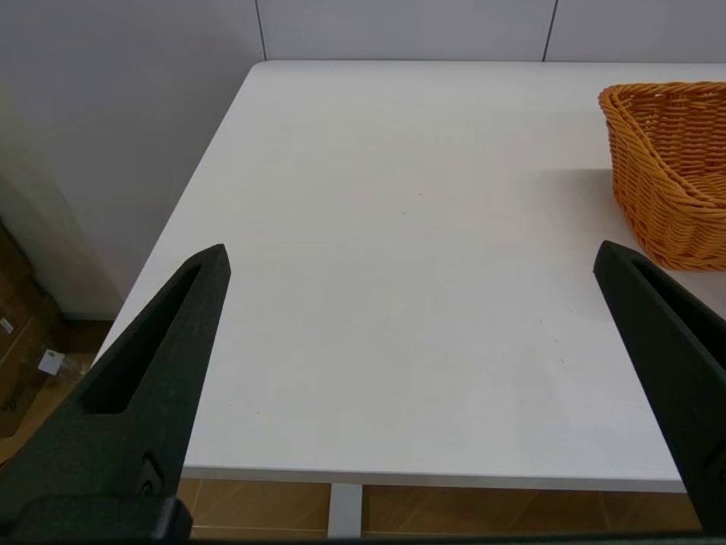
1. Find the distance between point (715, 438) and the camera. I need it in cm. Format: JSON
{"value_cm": 7.4}
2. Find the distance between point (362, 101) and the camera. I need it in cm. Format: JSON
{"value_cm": 60.8}
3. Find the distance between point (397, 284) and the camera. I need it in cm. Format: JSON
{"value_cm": 38.4}
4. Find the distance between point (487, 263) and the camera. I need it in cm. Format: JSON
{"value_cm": 39.9}
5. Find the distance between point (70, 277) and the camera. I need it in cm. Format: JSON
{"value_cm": 109.6}
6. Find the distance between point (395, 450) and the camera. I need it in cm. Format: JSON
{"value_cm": 28.8}
